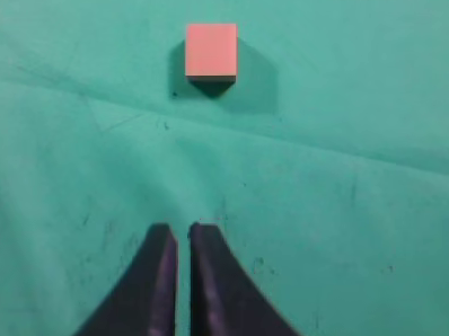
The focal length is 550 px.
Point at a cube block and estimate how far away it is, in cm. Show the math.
Position in the image: (210, 53)
Edges: (211, 24), (211, 82)
Size in pixels = 82 − 24 = 58 px
Actual size ≈ 3.7 cm
Depth = focal length × actual size / size in pixels = 550 × 3.7 / 58 = 35.1 cm
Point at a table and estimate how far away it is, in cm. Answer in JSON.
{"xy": [384, 232], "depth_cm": 35.0}
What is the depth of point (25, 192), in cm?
37.1
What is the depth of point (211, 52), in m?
0.340
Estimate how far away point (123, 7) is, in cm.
38.4
